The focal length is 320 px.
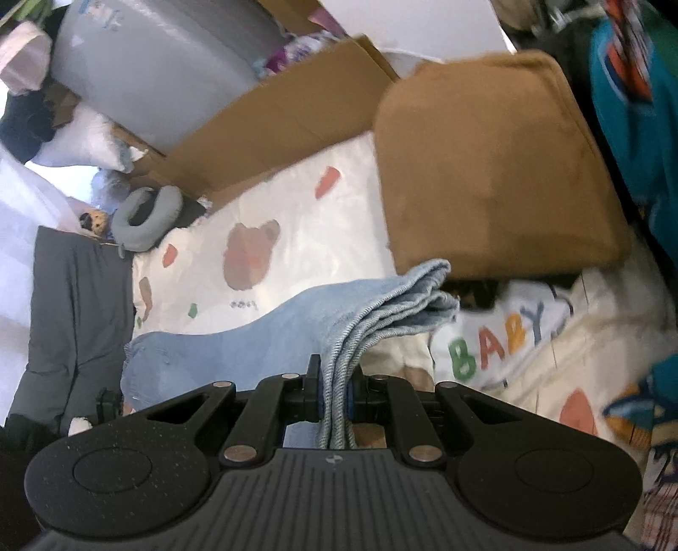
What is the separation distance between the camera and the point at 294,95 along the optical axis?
1.736 feet

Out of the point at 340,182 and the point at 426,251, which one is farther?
the point at 340,182

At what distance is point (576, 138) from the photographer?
9.51 inches

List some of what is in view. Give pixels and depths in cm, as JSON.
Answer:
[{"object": "brown folded garment", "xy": [492, 161], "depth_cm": 28.7}]

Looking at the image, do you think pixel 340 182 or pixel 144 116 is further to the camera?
pixel 144 116

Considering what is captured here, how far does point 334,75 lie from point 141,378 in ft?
2.759

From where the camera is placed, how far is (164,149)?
2.807 feet

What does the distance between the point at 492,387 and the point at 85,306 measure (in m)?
1.168

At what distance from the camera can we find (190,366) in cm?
64.2

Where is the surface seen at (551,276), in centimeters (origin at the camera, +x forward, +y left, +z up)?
(29.3, -23.7, 1.5)

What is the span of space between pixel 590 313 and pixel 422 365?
20.5 cm

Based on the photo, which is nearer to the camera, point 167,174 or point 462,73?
point 462,73

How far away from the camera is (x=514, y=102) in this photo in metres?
0.285

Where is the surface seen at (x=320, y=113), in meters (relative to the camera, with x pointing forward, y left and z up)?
(0.564, 0.037, 0.355)

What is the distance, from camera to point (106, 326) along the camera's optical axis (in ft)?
2.885

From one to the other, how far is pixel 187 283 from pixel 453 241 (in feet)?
2.411

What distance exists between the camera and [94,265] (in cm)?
86.8

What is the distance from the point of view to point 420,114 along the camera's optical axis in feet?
1.111
